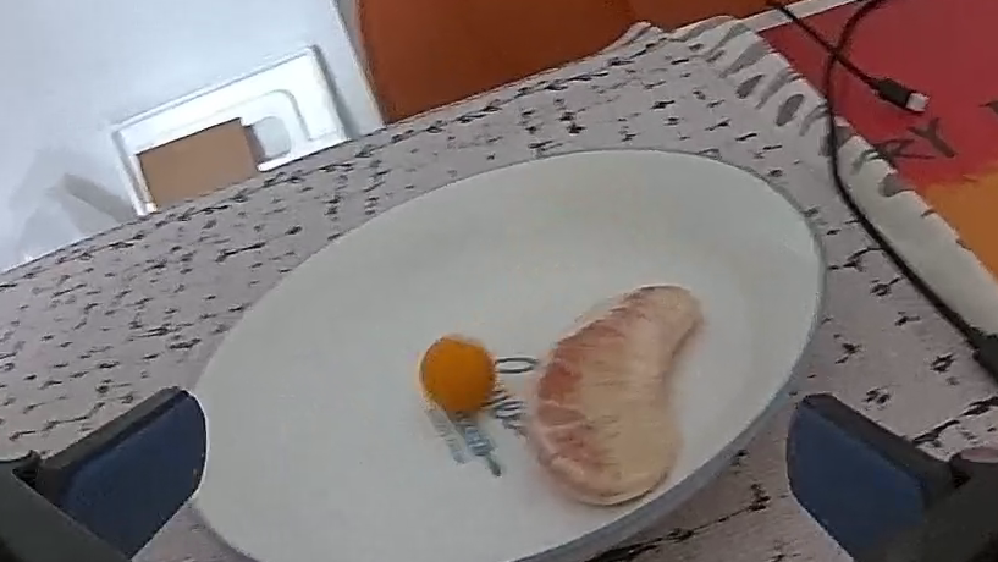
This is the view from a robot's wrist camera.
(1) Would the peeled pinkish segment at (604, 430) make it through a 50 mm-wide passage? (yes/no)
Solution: Yes
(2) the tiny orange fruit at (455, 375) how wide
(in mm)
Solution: 25 mm
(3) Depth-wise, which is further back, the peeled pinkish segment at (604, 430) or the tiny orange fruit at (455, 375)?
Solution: The tiny orange fruit
